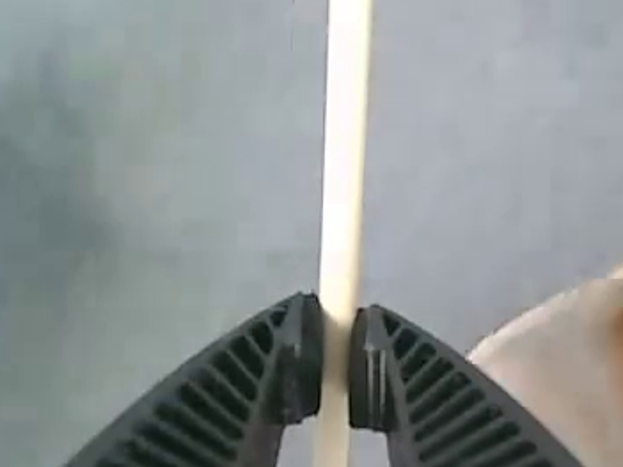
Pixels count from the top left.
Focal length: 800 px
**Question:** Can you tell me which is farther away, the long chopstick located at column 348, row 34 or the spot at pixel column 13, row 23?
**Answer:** spot at pixel column 13, row 23

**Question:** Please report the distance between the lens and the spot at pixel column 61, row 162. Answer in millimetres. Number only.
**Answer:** 349

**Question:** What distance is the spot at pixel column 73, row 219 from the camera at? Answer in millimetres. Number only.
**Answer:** 344

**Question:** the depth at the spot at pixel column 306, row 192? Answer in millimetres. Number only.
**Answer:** 349

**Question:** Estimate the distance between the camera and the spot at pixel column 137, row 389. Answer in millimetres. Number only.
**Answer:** 329

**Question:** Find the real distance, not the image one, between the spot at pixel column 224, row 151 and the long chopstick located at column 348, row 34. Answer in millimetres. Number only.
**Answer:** 239

